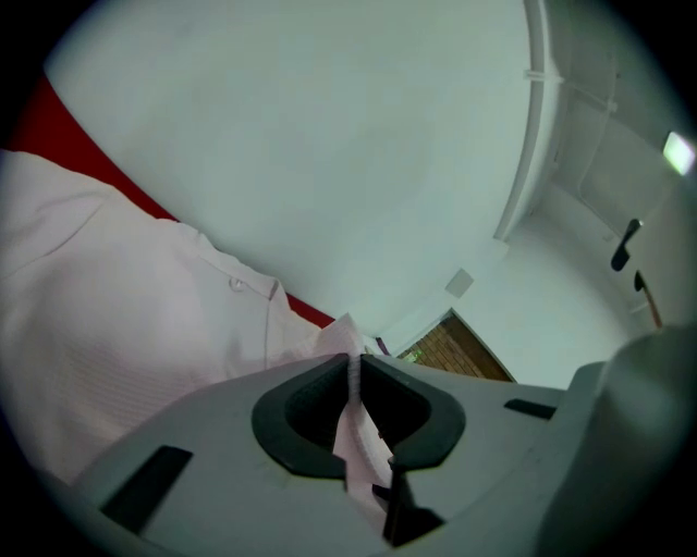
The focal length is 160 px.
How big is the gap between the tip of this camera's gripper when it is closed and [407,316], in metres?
1.225

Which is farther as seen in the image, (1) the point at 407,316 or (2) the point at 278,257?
(1) the point at 407,316

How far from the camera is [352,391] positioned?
97mm

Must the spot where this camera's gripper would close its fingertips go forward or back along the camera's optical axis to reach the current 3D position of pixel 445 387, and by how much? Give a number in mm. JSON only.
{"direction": "back", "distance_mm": 51}

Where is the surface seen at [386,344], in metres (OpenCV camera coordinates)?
(0.267, 0.530, 1.206)

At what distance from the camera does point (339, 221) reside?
0.353 meters

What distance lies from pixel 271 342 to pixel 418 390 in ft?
0.769

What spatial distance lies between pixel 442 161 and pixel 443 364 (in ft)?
4.666

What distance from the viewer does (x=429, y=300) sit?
4.111ft

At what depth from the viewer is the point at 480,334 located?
1050 mm

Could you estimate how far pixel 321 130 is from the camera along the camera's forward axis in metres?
0.210

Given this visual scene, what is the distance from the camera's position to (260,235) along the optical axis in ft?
0.924

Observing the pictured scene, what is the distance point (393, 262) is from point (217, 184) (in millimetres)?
541

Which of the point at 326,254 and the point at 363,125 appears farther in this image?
the point at 326,254

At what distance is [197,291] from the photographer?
0.514 feet

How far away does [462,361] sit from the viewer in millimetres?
1124

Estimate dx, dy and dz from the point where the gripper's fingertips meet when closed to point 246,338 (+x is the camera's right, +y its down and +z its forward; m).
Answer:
(-0.148, 0.031, 0.082)

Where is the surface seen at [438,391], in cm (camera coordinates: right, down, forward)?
(3.7, 5.0, 5.8)

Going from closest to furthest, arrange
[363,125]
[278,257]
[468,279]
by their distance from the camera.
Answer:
[363,125] → [278,257] → [468,279]

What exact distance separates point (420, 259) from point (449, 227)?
0.614ft

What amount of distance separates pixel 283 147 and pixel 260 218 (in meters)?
0.124

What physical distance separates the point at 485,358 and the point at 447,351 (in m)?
0.335

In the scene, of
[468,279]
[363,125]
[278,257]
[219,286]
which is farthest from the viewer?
[468,279]

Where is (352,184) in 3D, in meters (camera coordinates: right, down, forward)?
(0.002, -0.184, 0.306)

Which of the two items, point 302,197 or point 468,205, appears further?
point 468,205

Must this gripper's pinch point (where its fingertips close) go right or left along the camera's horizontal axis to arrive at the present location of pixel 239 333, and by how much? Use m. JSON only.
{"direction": "left", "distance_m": 0.155}

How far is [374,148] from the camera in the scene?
270mm
